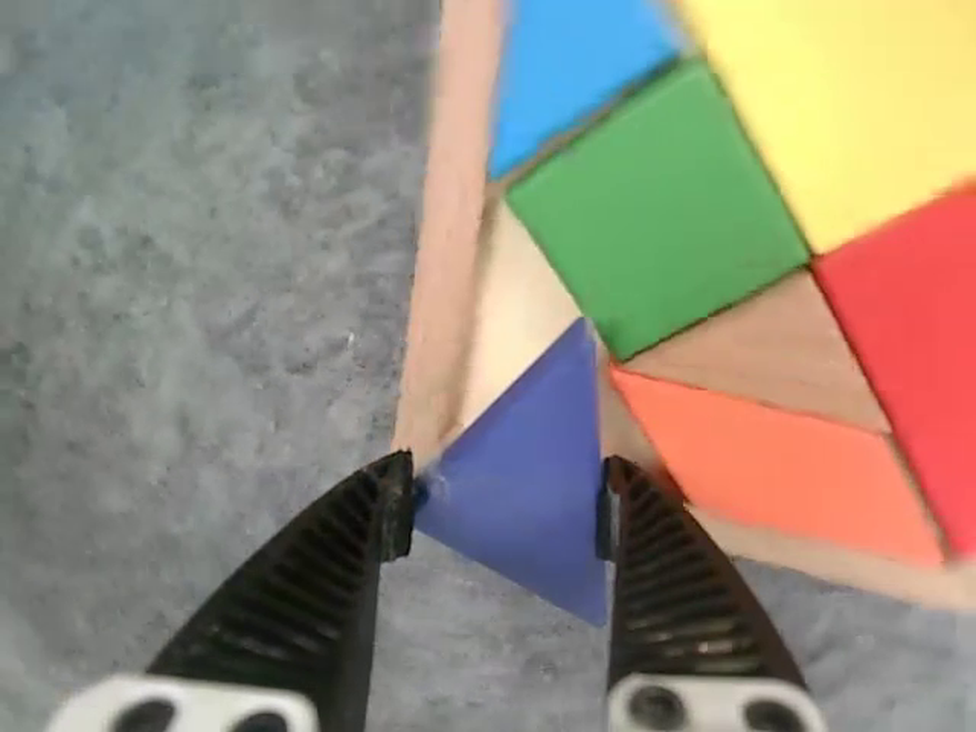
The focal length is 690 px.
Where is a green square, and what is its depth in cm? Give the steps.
Location: (654, 214)
Edges: (553, 266), (757, 154)
Span in pixels = sqrt((757 - 553)^2 + (266 - 154)^2) = 233 px
Physical span ≈ 3.5 cm
Depth = focal length * physical span / span in pixels = 690 * 3.5 / 233 = 10.4 cm
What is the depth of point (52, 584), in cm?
18.2
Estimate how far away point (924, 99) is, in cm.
10.0
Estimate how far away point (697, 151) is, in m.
0.105
